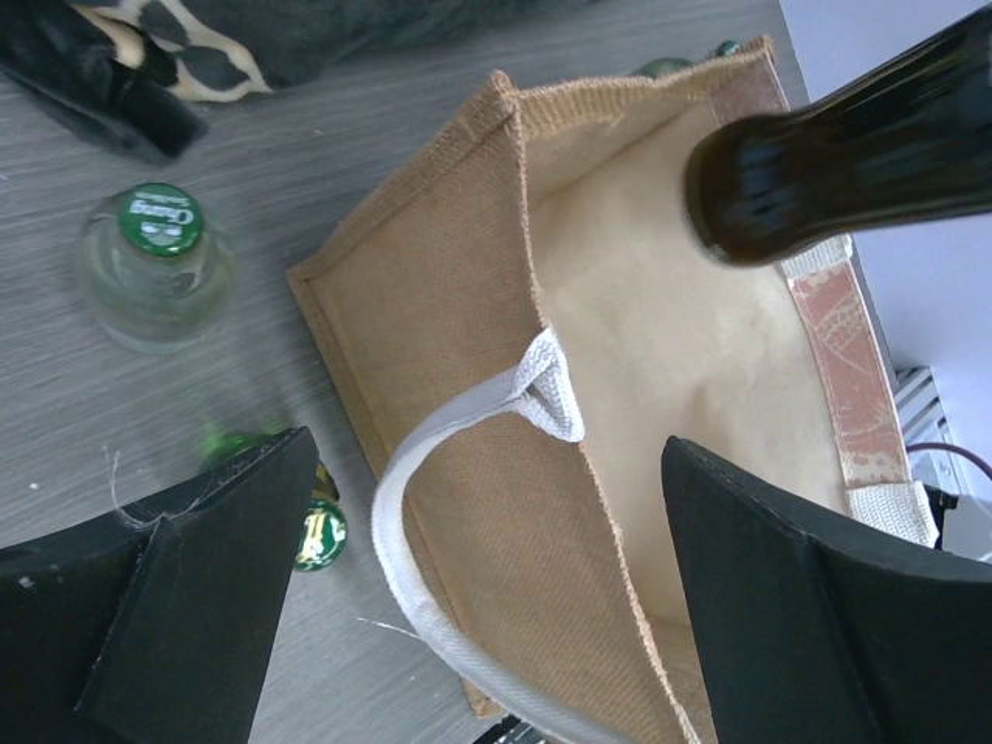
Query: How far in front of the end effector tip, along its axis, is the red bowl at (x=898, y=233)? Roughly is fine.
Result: Red bowl not visible.
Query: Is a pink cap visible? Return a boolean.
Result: False
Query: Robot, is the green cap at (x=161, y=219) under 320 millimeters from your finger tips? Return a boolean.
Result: True
